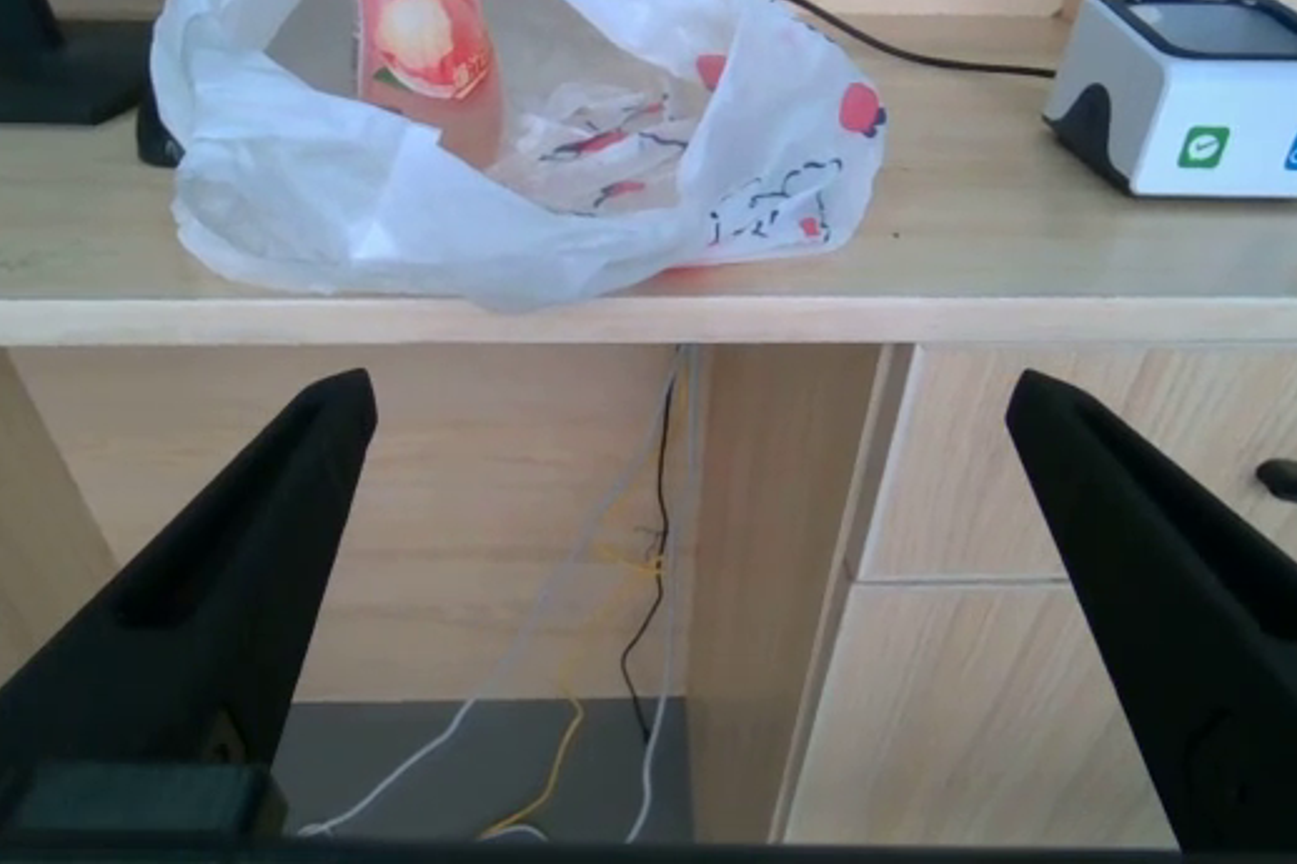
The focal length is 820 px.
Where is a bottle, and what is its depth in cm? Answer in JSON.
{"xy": [429, 73], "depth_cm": 35.3}
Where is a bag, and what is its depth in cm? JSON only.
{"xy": [719, 196], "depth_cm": 30.0}
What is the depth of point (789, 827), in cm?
53.4
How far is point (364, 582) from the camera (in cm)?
105.2
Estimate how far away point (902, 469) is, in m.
0.351
